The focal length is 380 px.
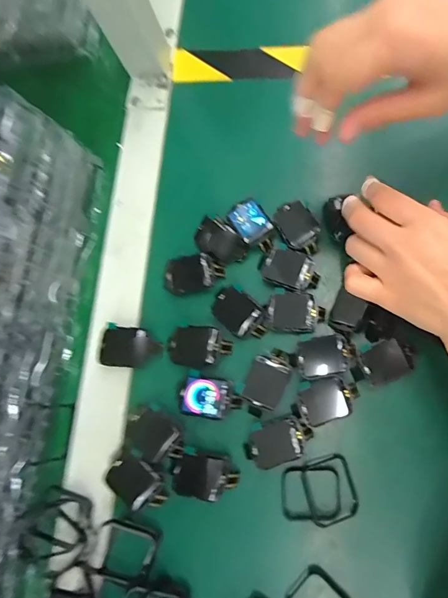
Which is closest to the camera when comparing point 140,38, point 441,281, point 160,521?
point 441,281

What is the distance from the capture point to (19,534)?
33.3 cm

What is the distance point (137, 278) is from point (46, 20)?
27.1 cm

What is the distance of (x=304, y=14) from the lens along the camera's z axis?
596 millimetres

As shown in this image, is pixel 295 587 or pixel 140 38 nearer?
pixel 295 587

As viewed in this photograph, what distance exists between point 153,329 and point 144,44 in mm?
261

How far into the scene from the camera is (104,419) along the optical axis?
0.346 meters

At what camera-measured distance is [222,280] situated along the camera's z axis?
0.346 meters

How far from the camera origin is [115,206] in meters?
0.387

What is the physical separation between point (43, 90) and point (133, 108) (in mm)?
135

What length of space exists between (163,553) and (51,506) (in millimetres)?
94

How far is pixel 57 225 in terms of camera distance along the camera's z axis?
37.0 centimetres

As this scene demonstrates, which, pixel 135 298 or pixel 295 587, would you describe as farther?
pixel 135 298

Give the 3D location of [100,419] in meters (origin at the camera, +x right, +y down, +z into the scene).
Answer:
(-0.093, 0.098, 0.346)

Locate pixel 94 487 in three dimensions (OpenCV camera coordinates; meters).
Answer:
(-0.095, 0.149, 0.339)

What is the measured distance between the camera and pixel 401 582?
0.299 m

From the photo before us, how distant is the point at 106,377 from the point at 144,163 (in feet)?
0.673

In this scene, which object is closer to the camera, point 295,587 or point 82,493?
point 295,587

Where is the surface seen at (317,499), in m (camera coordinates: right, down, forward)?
(0.078, 0.156, 0.298)

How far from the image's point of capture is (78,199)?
0.386 meters

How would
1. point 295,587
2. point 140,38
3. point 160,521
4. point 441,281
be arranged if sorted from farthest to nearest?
point 140,38 → point 160,521 → point 295,587 → point 441,281

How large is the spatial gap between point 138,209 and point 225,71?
0.170m

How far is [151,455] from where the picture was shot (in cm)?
31.5
